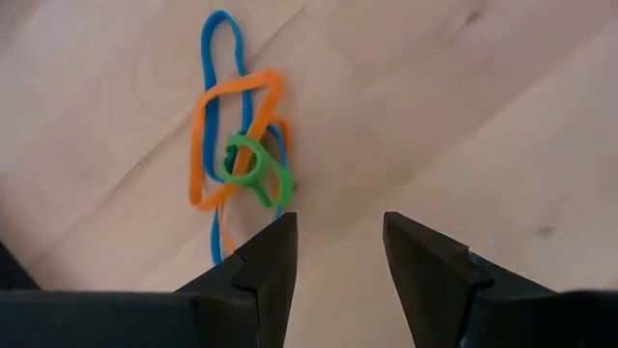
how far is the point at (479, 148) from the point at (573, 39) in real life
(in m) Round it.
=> roughly 0.06 m
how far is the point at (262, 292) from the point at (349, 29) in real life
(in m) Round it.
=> roughly 0.12 m
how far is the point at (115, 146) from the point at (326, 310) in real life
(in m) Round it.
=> roughly 0.14 m
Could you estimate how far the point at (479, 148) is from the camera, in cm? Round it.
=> roughly 14 cm
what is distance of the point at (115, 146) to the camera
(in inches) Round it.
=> roughly 6 in
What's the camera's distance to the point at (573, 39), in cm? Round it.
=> roughly 13 cm
